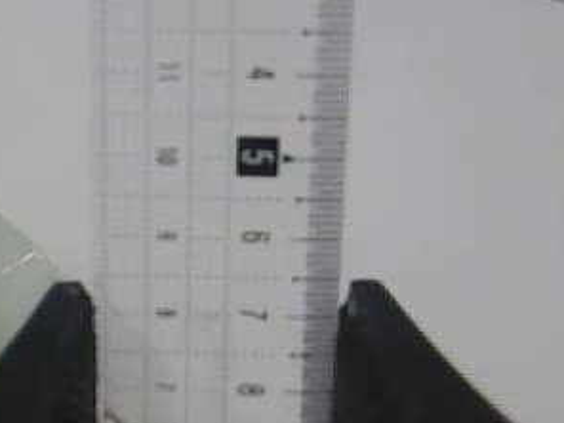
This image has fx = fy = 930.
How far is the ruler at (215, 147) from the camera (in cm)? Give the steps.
Real size ≈ 2.8 cm
Opposite edges: (98, 144), (343, 152)
Apparent size = √((343 - 98)² + (152 - 144)²) = 245 px
Distance from the camera = focal length × real size / apparent size = 930 × 2.8 / 245 = 10.6 cm
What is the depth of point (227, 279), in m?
0.112
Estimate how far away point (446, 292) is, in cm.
44.9
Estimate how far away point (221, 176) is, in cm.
10.8
